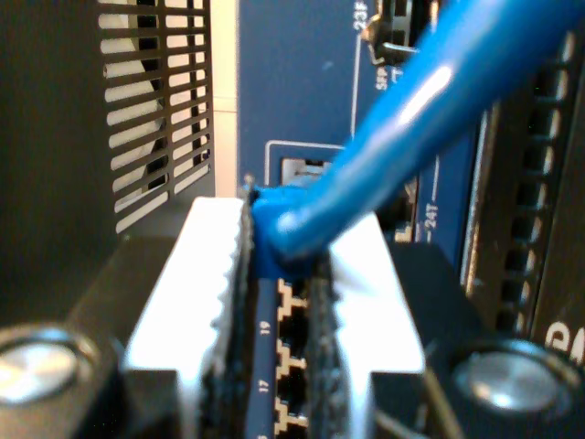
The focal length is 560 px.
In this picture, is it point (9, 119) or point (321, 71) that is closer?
point (321, 71)

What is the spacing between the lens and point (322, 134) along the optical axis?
0.352ft

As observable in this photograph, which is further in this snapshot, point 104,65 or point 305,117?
point 104,65

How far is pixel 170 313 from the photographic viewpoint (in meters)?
0.07

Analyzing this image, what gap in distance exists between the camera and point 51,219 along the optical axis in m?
0.31

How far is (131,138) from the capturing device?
37.1 centimetres

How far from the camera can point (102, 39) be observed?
1.077 ft

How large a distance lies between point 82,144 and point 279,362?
242 mm

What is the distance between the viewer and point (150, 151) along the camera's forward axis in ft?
1.30

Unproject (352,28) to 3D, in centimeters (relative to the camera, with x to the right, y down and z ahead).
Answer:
(1.0, -3.4, 10.0)

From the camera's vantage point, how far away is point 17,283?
0.29 metres

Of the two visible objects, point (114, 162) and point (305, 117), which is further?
point (114, 162)

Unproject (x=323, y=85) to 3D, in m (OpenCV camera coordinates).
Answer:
(0.004, -0.025, 0.104)

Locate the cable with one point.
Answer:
(430, 101)

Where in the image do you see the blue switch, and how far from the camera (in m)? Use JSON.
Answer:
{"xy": [302, 82], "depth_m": 0.105}

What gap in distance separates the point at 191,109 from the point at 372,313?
419 mm

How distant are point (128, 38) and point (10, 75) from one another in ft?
0.34

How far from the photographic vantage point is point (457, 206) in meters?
0.10

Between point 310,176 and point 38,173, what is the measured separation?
230 mm
